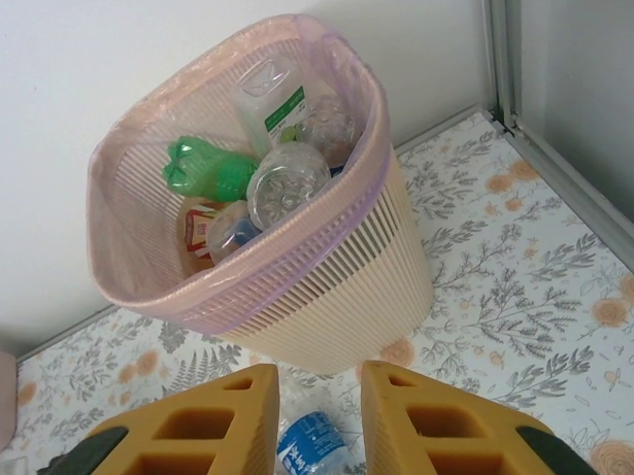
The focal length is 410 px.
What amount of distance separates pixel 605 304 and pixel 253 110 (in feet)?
1.313

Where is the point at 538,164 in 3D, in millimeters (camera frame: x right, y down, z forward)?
(289, -95, 525)

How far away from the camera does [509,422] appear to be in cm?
6.4

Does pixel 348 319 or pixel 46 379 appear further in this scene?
pixel 46 379

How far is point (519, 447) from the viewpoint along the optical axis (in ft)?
0.190

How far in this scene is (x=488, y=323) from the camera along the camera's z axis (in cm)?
45.0

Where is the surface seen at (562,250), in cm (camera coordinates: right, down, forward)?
(27.8, 1.5, 45.6)

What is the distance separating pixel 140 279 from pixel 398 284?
0.225 m

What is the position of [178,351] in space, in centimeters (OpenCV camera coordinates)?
(-20.7, 17.2, 60.9)

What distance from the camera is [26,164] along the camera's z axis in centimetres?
51.1

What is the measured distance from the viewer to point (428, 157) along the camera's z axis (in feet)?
1.968

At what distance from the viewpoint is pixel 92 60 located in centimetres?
44.1

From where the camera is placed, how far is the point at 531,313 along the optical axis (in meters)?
0.437

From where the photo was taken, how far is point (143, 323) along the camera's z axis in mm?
669

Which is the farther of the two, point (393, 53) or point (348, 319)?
point (393, 53)

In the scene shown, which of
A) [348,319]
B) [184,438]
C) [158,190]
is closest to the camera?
[184,438]

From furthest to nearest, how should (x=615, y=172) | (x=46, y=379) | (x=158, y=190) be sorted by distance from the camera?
(x=46, y=379) > (x=615, y=172) > (x=158, y=190)

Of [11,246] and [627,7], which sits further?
[11,246]

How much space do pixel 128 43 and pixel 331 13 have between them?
0.234 metres

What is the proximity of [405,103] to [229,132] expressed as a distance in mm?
300

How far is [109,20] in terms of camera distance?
418 mm

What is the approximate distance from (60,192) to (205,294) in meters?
0.428
